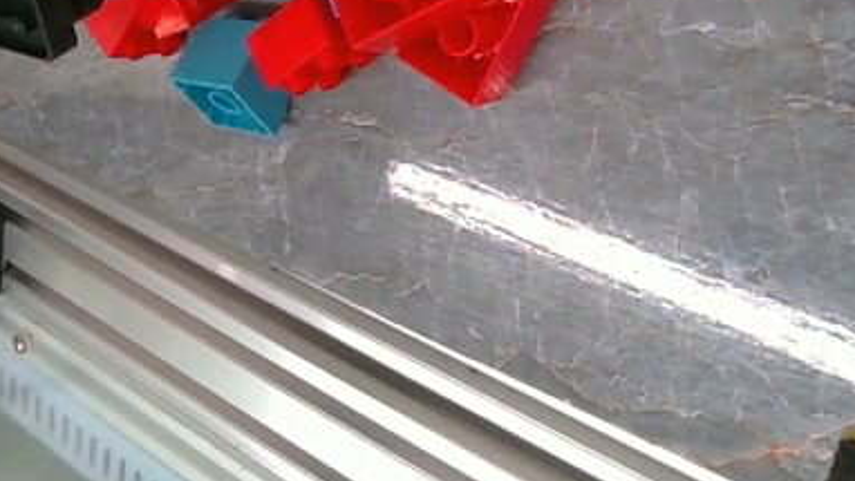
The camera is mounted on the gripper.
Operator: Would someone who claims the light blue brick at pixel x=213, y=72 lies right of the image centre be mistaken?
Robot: yes
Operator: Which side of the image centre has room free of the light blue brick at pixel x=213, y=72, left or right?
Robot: right
